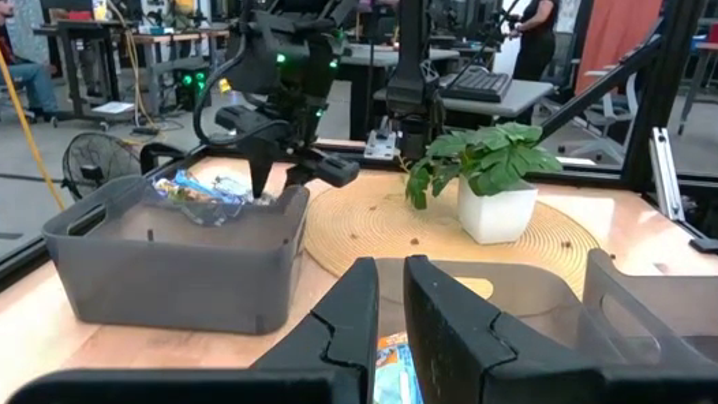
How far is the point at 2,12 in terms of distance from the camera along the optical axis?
3.259m

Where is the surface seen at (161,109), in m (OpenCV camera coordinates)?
(-2.026, -0.947, 4.447)

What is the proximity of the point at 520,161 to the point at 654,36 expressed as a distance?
39.9cm

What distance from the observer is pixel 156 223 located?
0.457 m

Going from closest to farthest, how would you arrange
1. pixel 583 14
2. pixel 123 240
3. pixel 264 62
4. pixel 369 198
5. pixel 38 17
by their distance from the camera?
pixel 123 240 → pixel 264 62 → pixel 369 198 → pixel 38 17 → pixel 583 14

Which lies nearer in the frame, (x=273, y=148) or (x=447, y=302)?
(x=447, y=302)

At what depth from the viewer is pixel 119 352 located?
0.328 metres

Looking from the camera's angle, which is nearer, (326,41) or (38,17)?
(326,41)

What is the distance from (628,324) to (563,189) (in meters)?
0.449

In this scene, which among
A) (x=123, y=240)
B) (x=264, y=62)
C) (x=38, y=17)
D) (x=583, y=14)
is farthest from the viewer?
(x=583, y=14)

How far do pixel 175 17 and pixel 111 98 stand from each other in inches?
40.27

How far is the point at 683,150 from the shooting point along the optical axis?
3588 millimetres

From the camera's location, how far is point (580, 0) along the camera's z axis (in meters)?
4.232

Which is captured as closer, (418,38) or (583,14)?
(418,38)

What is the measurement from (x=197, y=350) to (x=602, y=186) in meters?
0.686

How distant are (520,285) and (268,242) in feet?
0.817

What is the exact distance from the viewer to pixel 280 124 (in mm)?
449

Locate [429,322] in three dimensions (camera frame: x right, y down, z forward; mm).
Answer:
(13, 23, 84)

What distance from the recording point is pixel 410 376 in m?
0.269

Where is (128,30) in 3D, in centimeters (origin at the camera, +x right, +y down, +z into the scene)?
(-202.9, -151.2, 378.5)

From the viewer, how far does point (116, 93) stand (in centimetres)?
424.3

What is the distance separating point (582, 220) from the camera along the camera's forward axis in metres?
0.610

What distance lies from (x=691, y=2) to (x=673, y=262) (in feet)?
1.267
